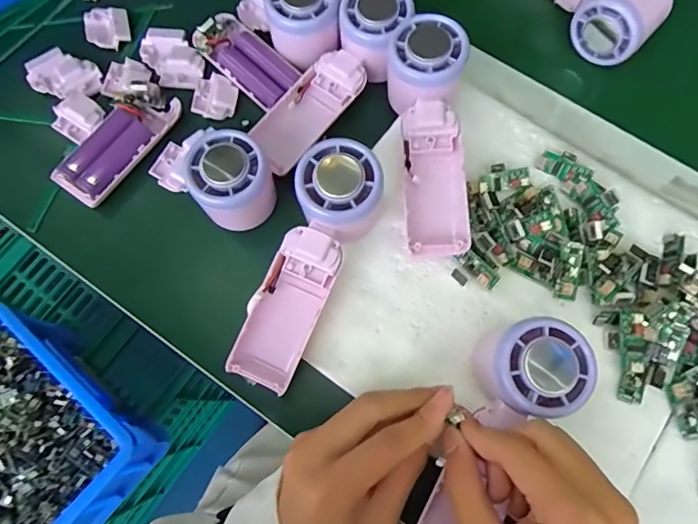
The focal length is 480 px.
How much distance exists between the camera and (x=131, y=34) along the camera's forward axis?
40.5 cm

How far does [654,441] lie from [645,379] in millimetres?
41

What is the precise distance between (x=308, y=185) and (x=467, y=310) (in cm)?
13.9

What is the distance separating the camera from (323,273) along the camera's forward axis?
0.324 metres

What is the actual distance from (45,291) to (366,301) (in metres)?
0.575

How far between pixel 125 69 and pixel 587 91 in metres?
0.404

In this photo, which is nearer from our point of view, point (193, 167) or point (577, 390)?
point (577, 390)

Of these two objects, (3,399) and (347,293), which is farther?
(3,399)

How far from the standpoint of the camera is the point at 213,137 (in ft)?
1.057

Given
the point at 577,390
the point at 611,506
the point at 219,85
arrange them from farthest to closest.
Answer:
the point at 219,85 > the point at 577,390 > the point at 611,506

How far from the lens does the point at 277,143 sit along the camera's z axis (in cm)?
36.3

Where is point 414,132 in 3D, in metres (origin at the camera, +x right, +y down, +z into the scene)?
(0.047, -0.092, 0.340)

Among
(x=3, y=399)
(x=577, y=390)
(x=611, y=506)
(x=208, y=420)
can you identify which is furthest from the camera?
(x=208, y=420)

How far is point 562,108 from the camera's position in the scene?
39.2 centimetres

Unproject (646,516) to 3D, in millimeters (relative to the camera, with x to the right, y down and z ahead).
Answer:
(189, 162, 305)

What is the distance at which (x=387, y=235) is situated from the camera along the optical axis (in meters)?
0.353

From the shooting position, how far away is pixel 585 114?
0.391 m

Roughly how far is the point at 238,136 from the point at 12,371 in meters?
0.430

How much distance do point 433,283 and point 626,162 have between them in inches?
7.52

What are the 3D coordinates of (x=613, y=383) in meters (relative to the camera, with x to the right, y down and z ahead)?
(0.176, 0.081, 0.319)

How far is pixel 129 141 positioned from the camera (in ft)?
1.176

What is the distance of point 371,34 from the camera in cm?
35.7

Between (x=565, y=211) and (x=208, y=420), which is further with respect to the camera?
(x=208, y=420)
